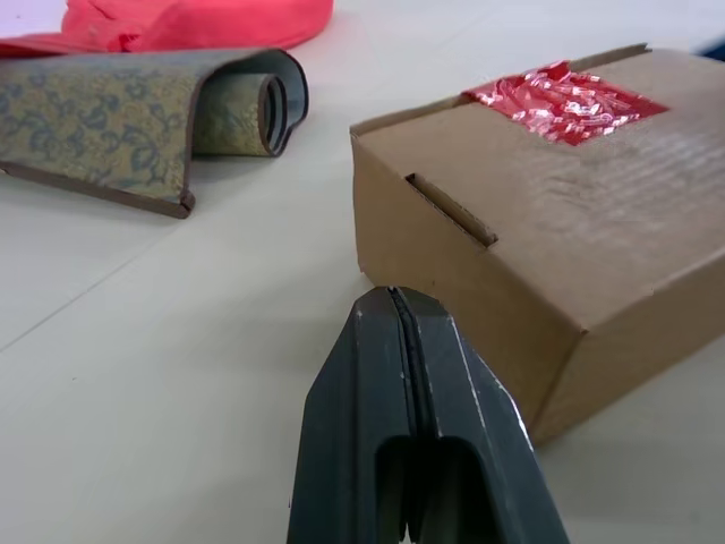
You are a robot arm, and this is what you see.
point (496, 265) distance from viewpoint: 3.8 inches
depth to point (417, 363): 2.6 inches
depth of point (292, 103): 10.3 inches
point (350, 333) vs point (682, 385) closest: point (350, 333)
point (360, 219) observed depth: 6.0 inches
camera depth of point (616, 195): 4.5 inches
3D distance between point (360, 219) and point (350, 333): 3.3 inches
